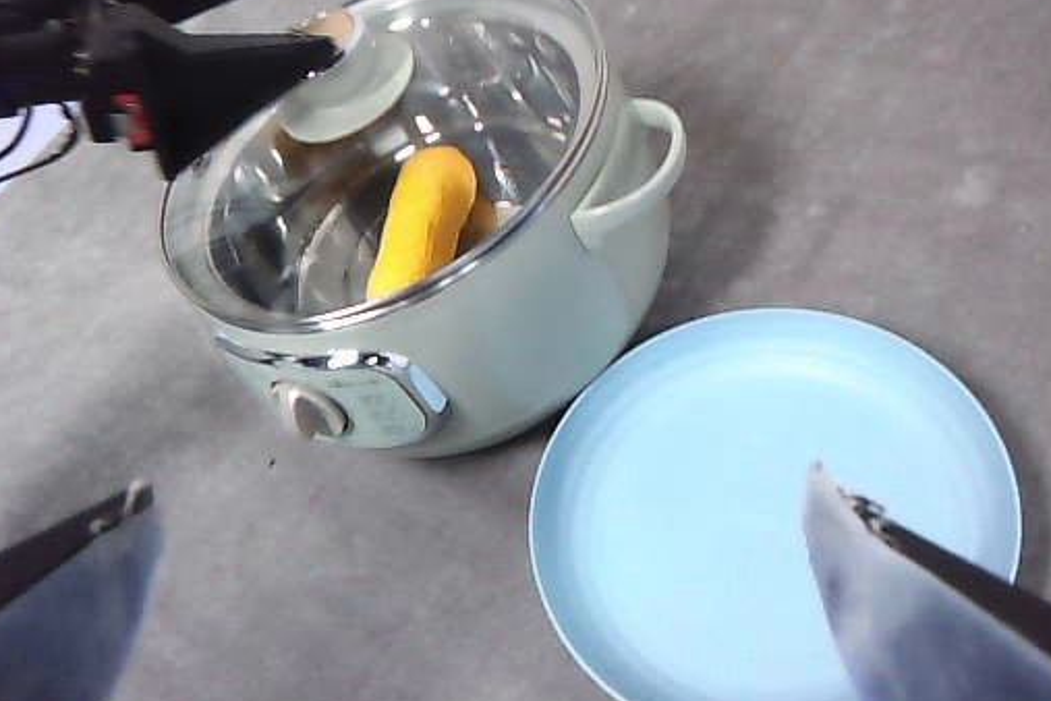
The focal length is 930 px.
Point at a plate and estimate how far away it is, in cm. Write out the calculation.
Location: (776, 521)
Edge pixels: (606, 691), (923, 352)
Apparent span = sqrt((923 - 606)**2 + (691 - 352)**2) = 464 px
True span ~ 20.0 cm
Depth = focal length * true span / apparent span = 930 * 20.0 / 464 = 40.1 cm
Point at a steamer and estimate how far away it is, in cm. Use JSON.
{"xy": [496, 355], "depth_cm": 42.0}
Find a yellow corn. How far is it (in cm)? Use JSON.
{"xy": [417, 216], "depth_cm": 49.2}
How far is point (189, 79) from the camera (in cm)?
37.6
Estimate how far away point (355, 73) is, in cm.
41.7
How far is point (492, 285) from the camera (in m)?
0.394
